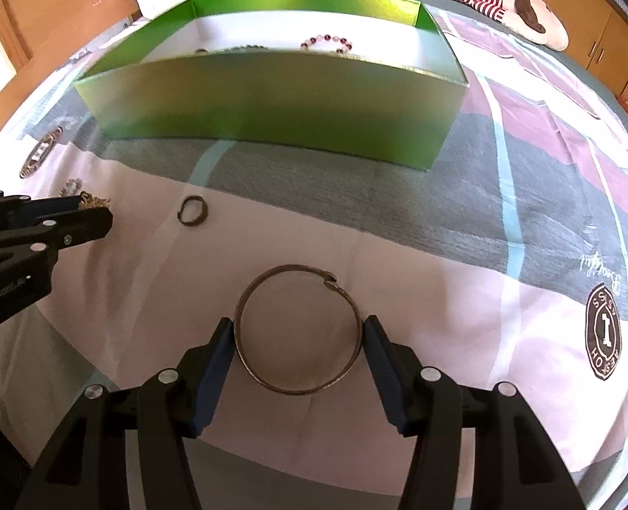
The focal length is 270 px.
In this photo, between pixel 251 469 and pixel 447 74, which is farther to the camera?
pixel 447 74

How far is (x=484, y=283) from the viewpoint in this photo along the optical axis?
138 mm

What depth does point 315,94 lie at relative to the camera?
13.2 cm

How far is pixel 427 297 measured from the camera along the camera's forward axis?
13.5 centimetres

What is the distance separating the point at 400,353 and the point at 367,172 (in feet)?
0.386

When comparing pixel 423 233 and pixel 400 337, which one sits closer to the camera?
pixel 400 337

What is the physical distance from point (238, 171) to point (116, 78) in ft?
0.386

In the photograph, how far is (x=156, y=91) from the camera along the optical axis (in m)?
0.136

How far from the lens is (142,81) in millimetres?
127

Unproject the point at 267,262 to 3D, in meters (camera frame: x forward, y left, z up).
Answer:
(0.142, 0.025, -0.004)

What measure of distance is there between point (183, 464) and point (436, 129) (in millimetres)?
180

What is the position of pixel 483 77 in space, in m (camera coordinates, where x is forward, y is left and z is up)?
(0.238, -0.214, 0.218)

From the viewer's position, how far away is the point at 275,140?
0.172 meters

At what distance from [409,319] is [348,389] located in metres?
0.046

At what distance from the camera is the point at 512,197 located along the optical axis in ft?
0.539

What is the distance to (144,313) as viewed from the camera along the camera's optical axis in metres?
0.128

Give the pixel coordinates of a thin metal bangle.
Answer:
(299,329)
